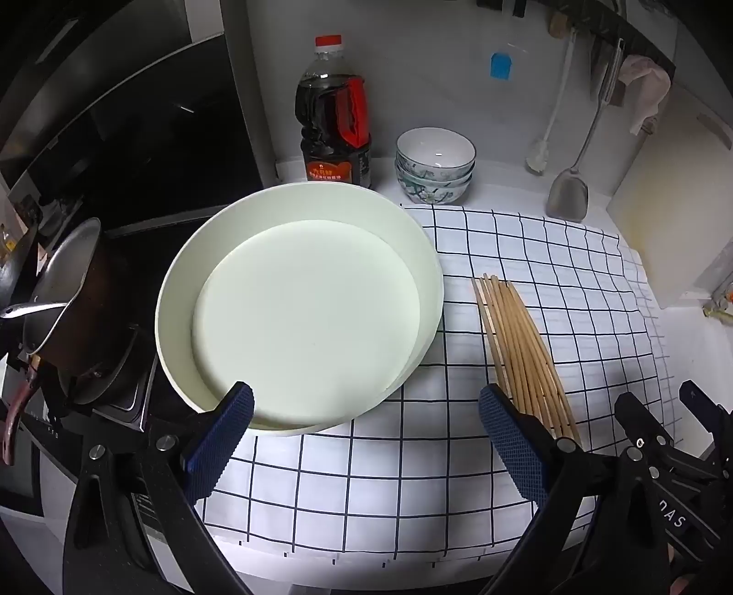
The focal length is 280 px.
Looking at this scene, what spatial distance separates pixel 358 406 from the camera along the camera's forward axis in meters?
0.239

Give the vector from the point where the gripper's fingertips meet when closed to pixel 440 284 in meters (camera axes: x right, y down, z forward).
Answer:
(0.064, -0.053, 0.105)

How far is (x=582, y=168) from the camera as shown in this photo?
1.281ft

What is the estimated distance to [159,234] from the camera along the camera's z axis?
1.340ft

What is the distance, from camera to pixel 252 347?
0.268 m

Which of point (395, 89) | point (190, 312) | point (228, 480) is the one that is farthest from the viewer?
point (395, 89)

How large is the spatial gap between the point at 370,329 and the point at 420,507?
18.2 centimetres

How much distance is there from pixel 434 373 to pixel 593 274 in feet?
1.084

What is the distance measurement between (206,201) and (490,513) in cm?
58.6

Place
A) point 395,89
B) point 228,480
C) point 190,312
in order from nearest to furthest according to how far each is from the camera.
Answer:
point 228,480
point 190,312
point 395,89

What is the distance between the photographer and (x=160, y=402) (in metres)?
0.255

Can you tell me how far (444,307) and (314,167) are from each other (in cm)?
25.1

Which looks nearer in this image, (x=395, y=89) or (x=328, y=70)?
(x=328, y=70)

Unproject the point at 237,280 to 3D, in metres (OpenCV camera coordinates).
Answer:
(-0.156, -0.031, 0.312)

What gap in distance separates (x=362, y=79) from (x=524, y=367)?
38.4cm

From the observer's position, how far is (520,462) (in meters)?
0.069

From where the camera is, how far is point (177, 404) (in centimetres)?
25.3

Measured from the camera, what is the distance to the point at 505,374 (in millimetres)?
276

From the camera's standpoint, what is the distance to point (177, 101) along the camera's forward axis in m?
0.241

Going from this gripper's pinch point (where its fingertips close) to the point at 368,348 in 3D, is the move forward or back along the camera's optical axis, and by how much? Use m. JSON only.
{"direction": "forward", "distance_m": 0.138}

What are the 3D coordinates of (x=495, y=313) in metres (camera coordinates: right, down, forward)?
(0.154, 0.009, 0.310)

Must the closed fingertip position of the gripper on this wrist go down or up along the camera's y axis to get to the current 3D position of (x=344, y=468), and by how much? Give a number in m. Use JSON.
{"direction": "down", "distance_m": 0.115}

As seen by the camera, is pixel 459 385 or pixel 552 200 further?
pixel 552 200

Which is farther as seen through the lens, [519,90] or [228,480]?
[519,90]

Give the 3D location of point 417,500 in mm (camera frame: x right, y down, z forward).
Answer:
(46, 177, 210)

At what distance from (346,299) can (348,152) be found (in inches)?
7.72

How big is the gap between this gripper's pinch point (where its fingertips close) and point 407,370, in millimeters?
77
